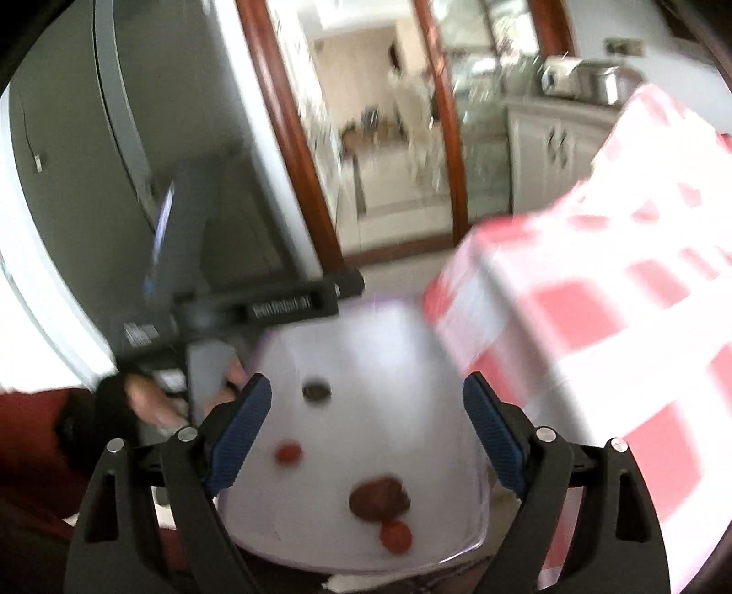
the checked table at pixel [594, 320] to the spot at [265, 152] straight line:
1292 mm.
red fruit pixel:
[287, 453]
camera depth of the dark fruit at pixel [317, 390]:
409 mm.
